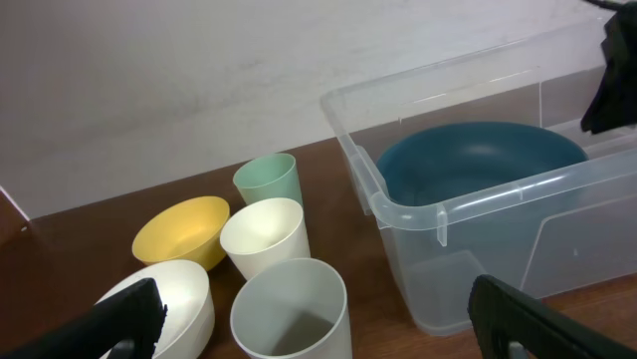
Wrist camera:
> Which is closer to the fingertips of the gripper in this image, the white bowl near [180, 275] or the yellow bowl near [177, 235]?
The white bowl.
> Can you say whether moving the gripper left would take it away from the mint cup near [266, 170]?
No.
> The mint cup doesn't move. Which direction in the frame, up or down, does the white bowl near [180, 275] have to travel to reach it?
Up.
